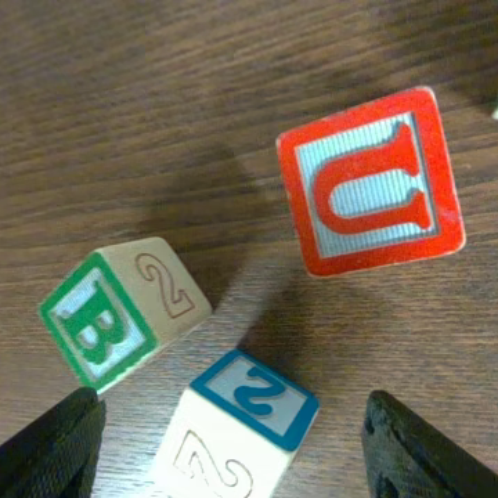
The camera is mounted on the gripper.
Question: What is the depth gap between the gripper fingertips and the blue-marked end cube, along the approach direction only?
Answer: 1.9 centimetres

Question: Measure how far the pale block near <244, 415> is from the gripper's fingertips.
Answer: 1.3 centimetres

